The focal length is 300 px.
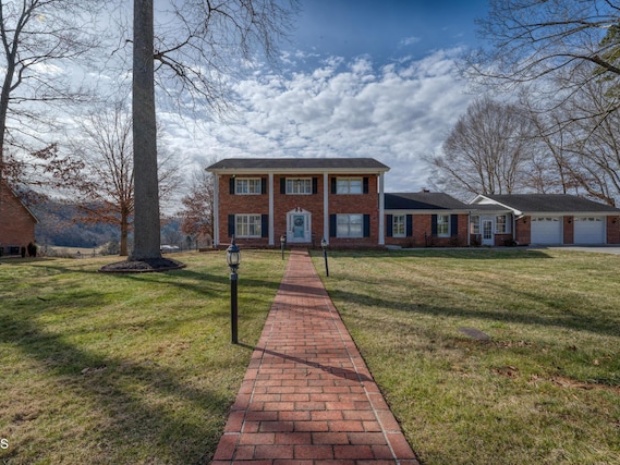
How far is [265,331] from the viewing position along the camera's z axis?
12.6ft

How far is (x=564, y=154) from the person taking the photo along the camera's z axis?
28156 millimetres

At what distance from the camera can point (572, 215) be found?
22.0 meters

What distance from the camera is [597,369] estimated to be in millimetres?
2894

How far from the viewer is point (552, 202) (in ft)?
77.0

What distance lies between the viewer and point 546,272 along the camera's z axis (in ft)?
30.4

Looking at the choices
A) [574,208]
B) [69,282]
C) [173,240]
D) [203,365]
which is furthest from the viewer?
[173,240]

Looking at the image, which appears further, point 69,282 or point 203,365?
point 69,282

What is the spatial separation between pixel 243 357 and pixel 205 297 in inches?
112

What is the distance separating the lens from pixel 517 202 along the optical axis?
23.2m

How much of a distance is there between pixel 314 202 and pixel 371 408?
16761 millimetres

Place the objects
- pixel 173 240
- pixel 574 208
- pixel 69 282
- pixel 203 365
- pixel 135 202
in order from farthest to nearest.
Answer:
pixel 173 240, pixel 574 208, pixel 135 202, pixel 69 282, pixel 203 365

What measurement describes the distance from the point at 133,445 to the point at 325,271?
751 cm

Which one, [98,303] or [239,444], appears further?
[98,303]

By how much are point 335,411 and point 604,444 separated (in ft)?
5.33

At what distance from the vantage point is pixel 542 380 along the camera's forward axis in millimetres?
2678

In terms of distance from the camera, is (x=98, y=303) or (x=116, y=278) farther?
(x=116, y=278)

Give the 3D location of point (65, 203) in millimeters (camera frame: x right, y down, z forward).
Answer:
(-16588, -1997, 19875)

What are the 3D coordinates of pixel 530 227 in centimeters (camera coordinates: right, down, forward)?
(1545, -39, 2185)

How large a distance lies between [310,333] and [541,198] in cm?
2748

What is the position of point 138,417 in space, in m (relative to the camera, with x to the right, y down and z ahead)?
(-1.17, 1.26, 2.02)

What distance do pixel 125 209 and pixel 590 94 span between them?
80.4ft

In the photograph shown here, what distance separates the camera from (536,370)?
2.85 meters
